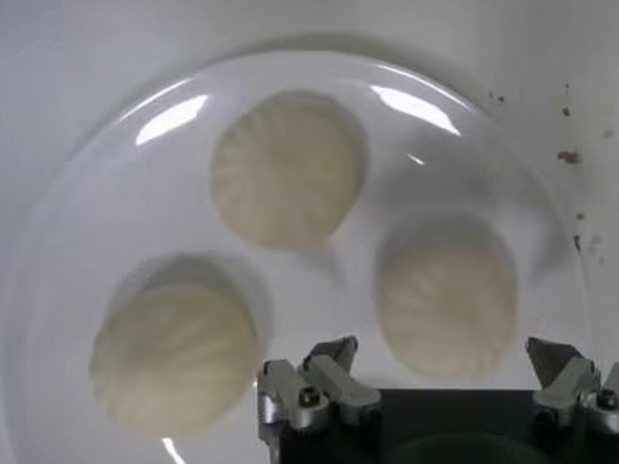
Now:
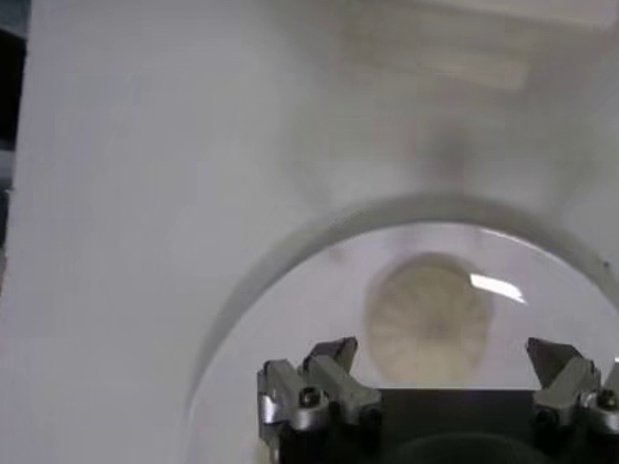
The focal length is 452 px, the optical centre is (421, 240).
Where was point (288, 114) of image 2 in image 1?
out of view
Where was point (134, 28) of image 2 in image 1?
out of view
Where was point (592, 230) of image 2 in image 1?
[481, 62]
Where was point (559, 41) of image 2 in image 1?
out of view
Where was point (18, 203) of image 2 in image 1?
out of view
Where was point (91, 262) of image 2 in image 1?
out of view
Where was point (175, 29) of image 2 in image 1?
out of view
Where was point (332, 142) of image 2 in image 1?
out of view
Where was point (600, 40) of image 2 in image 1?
out of view
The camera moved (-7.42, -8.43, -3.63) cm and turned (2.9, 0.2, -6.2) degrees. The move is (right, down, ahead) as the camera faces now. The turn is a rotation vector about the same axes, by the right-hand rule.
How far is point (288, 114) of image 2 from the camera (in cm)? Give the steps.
Match in image 1: out of view, so can't triangulate
Estimated depth: about 30.3 cm
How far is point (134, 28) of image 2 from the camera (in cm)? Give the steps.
Match in image 1: out of view, so can't triangulate
Estimated depth: about 29.7 cm
